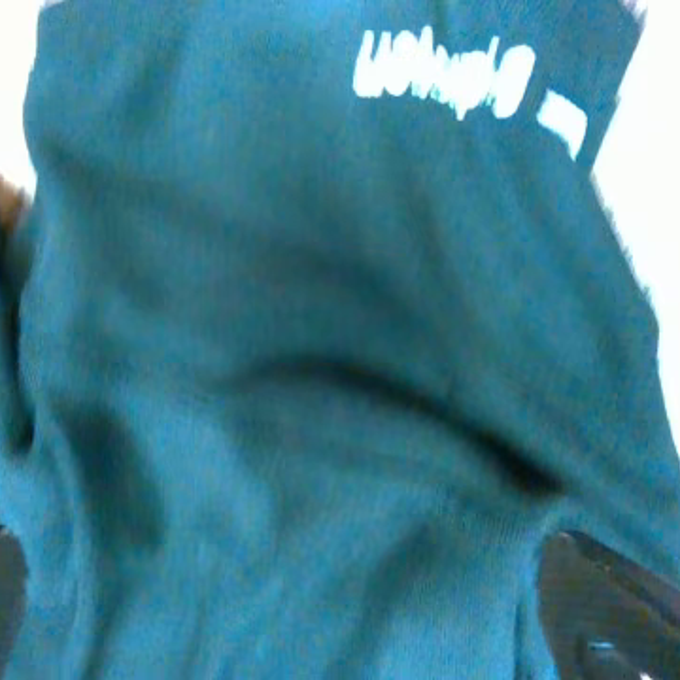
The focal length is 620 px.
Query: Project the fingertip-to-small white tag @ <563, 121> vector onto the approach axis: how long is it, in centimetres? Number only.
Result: 7.7
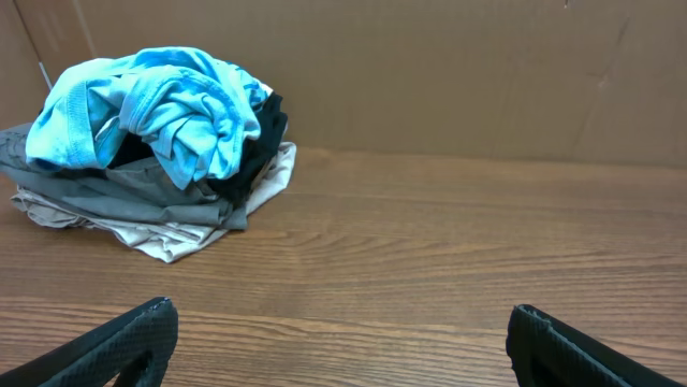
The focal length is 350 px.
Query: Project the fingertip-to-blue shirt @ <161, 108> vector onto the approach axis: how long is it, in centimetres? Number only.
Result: 25.1
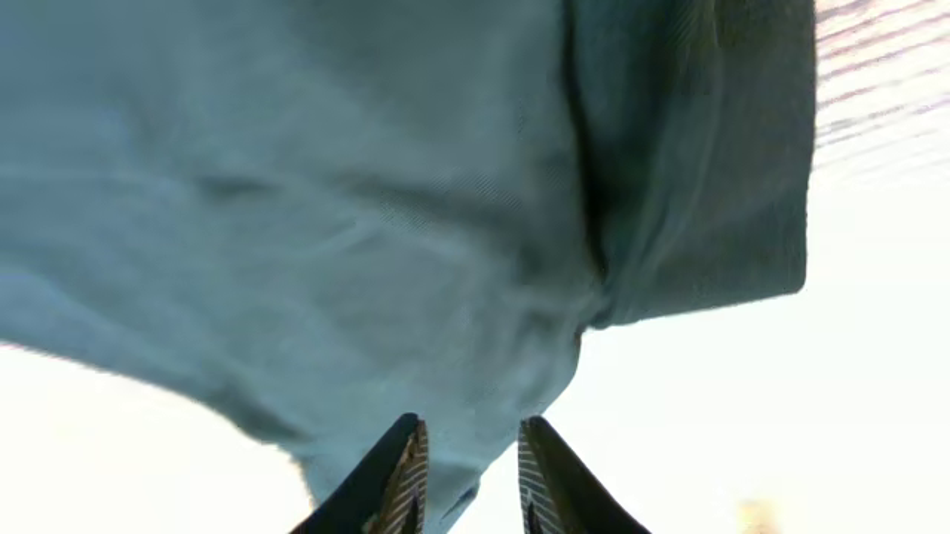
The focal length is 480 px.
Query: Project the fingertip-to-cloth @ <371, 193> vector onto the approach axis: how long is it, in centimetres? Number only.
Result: 11.4
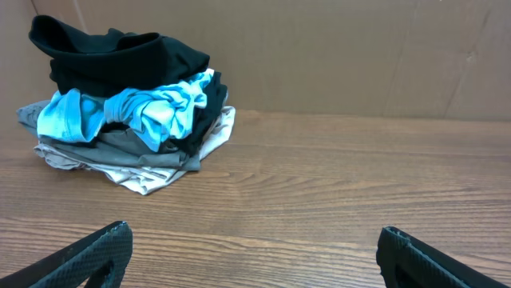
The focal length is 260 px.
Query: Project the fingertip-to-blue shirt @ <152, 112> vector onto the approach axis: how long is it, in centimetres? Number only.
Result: 25.4
